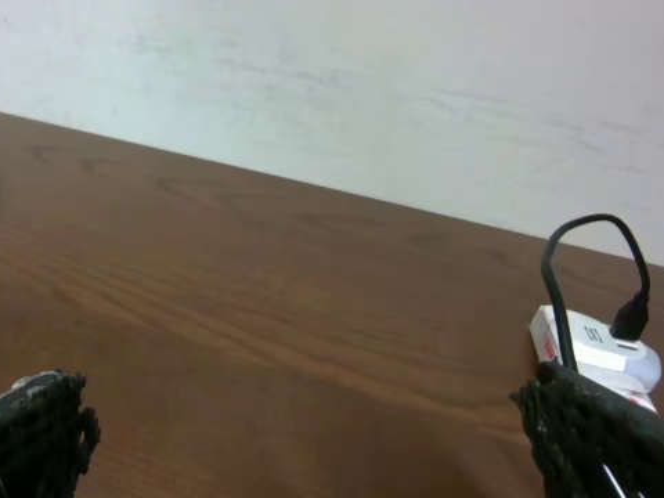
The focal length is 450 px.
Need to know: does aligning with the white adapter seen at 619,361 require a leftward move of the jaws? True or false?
false
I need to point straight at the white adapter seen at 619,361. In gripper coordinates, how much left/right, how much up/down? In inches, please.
8.8 inches right, 5.1 inches down
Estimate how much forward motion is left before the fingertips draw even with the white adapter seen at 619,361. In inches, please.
7.0 inches
